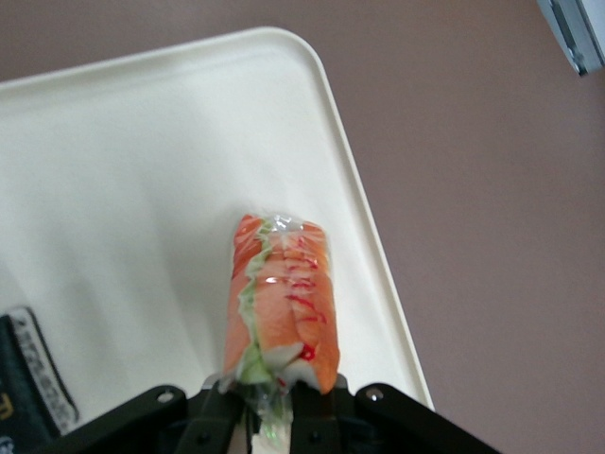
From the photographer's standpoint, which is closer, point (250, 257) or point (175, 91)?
point (250, 257)

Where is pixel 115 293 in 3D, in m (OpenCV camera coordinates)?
(-0.113, 0.039, 0.214)

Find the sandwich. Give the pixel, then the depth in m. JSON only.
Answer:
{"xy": [281, 303], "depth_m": 0.127}

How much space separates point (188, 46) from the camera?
227mm

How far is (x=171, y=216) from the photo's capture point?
222mm

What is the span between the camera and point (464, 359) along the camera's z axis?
0.253 m

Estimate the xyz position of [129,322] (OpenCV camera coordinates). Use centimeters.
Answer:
(-10.5, 5.6, 21.5)

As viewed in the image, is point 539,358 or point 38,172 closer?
point 38,172

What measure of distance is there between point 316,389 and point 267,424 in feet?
0.079

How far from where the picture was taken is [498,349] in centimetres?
25.9

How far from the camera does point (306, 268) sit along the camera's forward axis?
0.515 ft

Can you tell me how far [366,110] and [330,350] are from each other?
0.183 meters

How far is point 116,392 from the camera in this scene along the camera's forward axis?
0.211 metres

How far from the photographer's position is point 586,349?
0.894ft

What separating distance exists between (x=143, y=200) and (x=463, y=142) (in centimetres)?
22.1

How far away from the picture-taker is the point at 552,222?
273mm

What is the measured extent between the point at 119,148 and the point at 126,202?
0.109ft

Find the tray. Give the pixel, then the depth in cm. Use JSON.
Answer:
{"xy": [124, 170], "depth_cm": 21.9}

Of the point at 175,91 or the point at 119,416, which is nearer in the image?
the point at 119,416
